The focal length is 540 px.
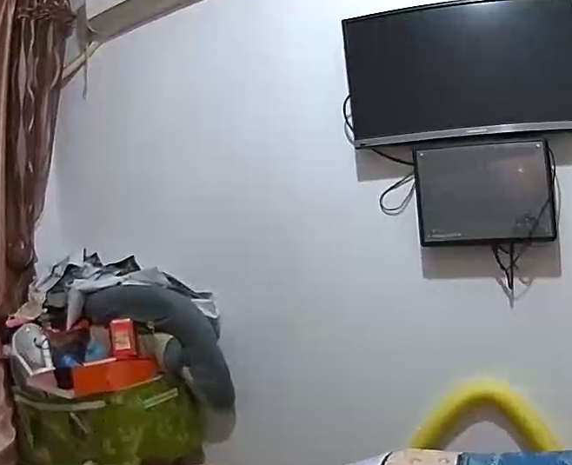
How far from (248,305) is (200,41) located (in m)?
1.022

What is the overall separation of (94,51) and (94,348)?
1326mm

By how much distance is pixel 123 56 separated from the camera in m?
2.132

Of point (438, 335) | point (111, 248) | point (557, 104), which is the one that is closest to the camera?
point (557, 104)

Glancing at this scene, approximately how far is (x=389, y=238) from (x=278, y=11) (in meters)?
0.906

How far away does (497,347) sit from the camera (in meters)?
1.475

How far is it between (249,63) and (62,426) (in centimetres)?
139.2

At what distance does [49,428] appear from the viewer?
1614mm

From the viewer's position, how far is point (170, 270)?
1.986 m

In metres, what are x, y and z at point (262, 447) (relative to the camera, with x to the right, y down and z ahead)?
(-0.090, 0.759, 1.804)

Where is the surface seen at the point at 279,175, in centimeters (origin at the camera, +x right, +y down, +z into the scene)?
(-2.3, -19.4, 180.0)

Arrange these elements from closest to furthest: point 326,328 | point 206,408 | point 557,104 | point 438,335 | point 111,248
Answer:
point 557,104, point 438,335, point 326,328, point 206,408, point 111,248

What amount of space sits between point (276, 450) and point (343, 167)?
99.8 centimetres

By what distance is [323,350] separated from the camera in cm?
171.5

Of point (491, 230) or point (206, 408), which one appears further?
point (206, 408)

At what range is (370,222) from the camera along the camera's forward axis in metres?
1.662

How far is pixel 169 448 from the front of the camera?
1.664m

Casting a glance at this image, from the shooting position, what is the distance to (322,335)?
67.60 inches

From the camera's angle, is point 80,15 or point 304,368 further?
point 80,15

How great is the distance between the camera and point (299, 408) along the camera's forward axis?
174.4cm

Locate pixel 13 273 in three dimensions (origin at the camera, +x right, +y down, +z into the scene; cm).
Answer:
(-109.4, 11.3, 196.8)

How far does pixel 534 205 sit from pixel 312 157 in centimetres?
71.5

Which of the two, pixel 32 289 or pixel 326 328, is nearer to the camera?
pixel 326 328
